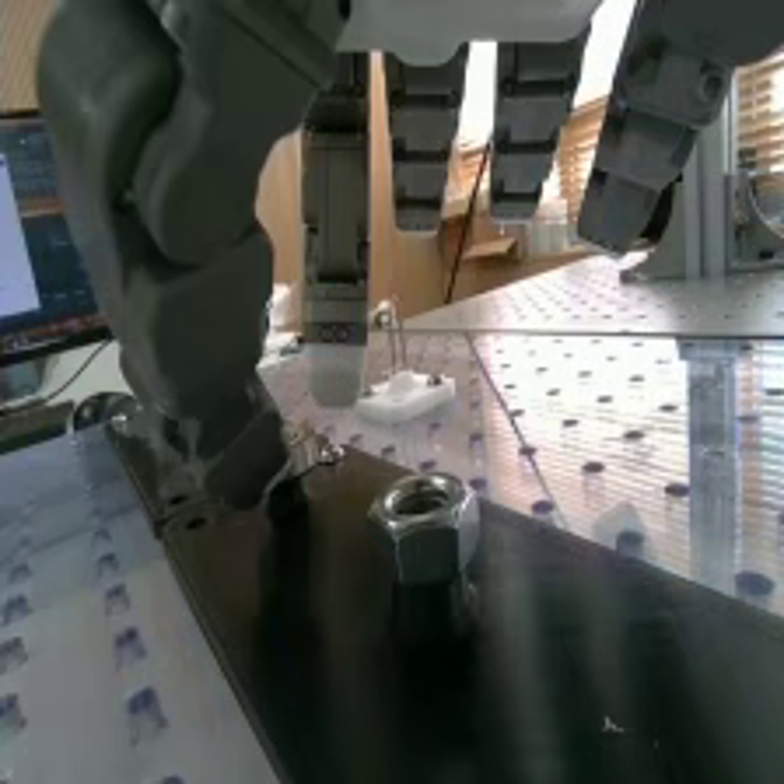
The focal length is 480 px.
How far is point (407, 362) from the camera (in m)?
0.327
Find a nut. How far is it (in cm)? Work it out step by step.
Pixel: (428, 526)
Edges: (376, 528), (477, 528)
Span in pixels = 477 - 376 = 101 px
Physical span ~ 1.9 cm
Distance = focal length * physical span / span in pixels = 480 * 1.9 / 101 = 9.0 cm
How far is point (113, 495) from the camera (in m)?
0.214
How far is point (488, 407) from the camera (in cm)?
21.2
